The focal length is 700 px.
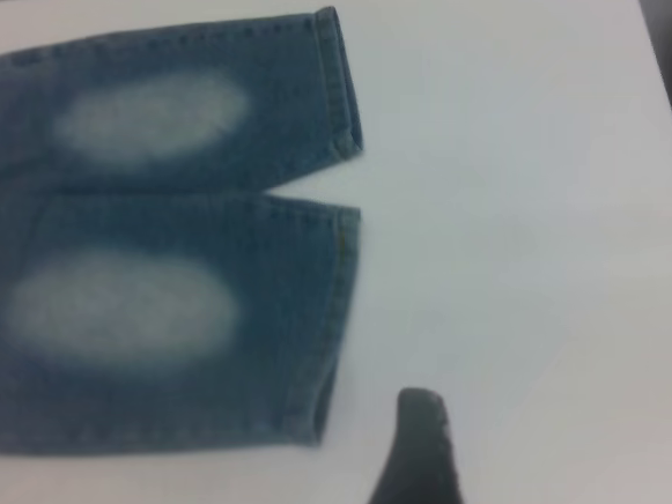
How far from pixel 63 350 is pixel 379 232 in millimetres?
252

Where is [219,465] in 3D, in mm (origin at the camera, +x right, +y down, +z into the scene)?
(-77, 141, 467)

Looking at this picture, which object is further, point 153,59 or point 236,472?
point 153,59

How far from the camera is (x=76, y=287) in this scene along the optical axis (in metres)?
0.56

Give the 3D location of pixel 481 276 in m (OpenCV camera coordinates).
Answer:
(0.106, 0.018, 0.513)

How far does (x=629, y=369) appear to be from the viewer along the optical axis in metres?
0.46

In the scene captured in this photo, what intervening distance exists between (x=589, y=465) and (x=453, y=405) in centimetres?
8.9

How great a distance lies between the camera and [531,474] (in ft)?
1.44

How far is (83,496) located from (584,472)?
319 mm

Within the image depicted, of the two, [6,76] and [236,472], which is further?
[6,76]

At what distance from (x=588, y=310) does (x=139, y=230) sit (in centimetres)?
33.9

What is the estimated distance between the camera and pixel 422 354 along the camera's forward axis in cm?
48.9

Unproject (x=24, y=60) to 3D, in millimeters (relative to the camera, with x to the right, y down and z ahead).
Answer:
(-313, -193, 716)

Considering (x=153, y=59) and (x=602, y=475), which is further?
(x=153, y=59)

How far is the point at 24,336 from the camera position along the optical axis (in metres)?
0.53

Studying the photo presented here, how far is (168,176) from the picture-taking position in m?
0.61

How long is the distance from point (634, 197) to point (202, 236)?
0.33 m

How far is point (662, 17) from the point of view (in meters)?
0.96

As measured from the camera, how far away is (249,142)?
2.033ft

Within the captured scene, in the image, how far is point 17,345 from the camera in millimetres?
529

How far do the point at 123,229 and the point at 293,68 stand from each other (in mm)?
225
